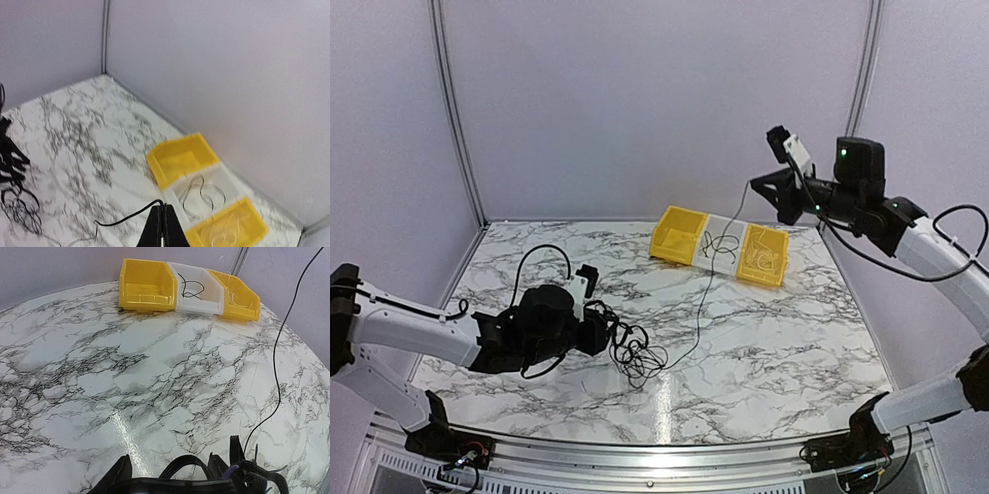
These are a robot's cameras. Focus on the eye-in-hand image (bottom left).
- Figure out the depth difference between pixel (244, 302) and the closer pixel (214, 465)
Measure in inches. Number only.
= 14.2
- Figure out the depth difference between pixel (266, 350) and the closer pixel (148, 335)
Measure in inches. Number only.
= 2.3
- Figure out the depth difference between pixel (164, 255) and the closer pixel (165, 315)
Measure in inches. Number only.
= 4.4
- What's the depth to pixel (33, 380) in inches? Number only.
= 8.7
